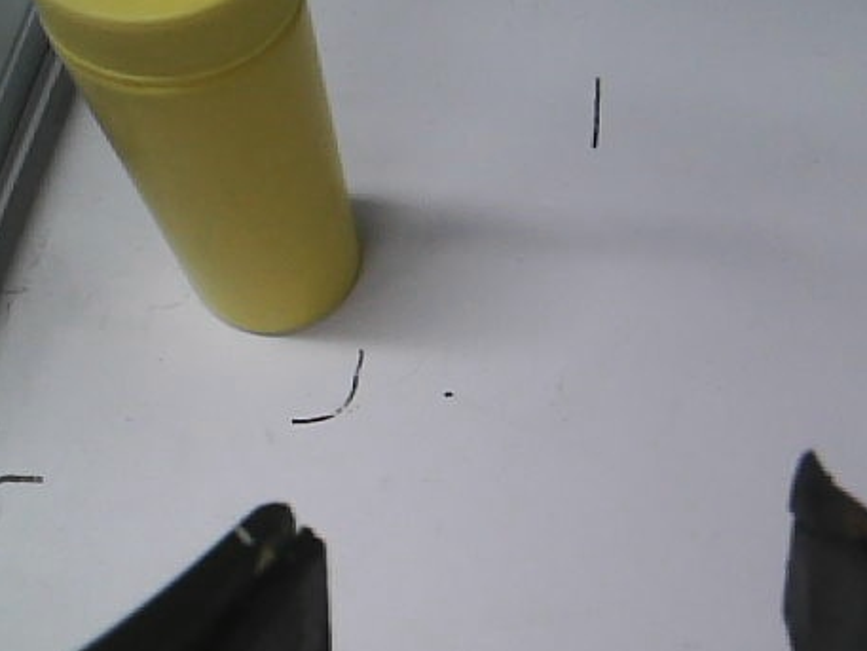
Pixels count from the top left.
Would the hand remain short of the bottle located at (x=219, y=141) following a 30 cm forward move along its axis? nope
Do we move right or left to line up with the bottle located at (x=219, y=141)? left
